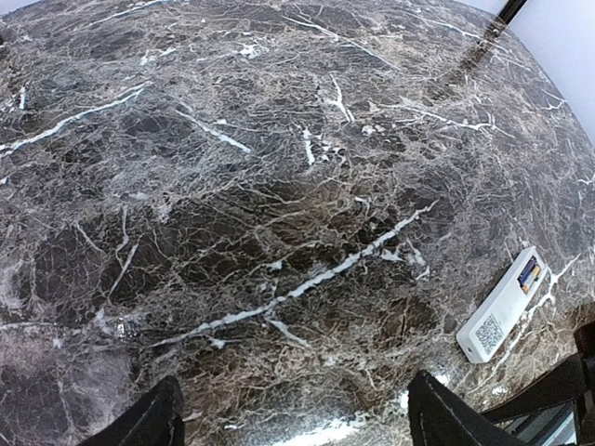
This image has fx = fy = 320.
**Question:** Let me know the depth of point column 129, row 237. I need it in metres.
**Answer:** That's 0.222 m.

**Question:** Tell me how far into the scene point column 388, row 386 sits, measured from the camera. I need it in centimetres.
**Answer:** I'd say 21.7 cm.

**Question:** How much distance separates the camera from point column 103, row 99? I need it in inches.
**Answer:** 10.3 in or so.

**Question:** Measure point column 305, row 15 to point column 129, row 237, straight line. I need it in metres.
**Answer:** 0.359 m or so.

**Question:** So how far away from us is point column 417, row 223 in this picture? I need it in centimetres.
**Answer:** I'd estimate 27.6 cm.

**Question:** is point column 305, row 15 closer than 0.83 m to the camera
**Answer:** Yep

